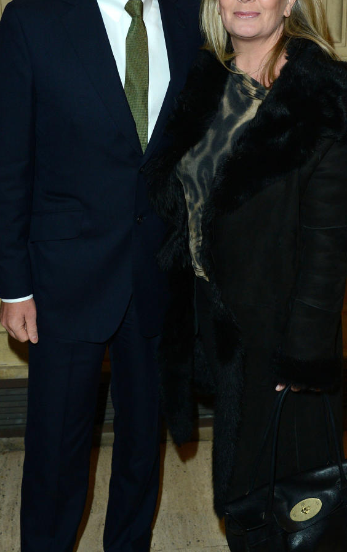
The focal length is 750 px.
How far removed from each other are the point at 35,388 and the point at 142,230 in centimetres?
58

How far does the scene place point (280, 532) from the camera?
201 centimetres

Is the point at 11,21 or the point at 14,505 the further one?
the point at 14,505

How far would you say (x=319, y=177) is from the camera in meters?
1.83

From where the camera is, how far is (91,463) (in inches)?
127

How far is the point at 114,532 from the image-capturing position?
254cm

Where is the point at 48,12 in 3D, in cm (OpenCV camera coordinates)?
(-34, -71, 196)

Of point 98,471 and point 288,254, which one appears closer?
point 288,254

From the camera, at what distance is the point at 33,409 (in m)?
2.26

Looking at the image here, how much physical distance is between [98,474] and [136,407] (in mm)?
952

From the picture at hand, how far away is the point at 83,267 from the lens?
210cm

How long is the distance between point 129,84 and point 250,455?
1.09 metres

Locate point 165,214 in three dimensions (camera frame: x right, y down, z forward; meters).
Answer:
(-0.02, -0.17, 2.07)

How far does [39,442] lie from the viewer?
89.1 inches

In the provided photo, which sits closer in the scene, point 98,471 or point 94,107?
point 94,107

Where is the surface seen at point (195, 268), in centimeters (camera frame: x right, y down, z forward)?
(6, -2, 214)

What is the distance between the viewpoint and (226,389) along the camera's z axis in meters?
2.13

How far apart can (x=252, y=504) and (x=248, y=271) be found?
2.01 feet

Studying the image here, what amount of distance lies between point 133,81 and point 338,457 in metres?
1.15

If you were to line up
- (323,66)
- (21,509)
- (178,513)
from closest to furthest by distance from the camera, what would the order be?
(323,66) < (21,509) < (178,513)

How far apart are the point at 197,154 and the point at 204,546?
152 cm

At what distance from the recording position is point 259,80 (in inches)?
78.1

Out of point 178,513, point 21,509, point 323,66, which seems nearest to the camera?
point 323,66
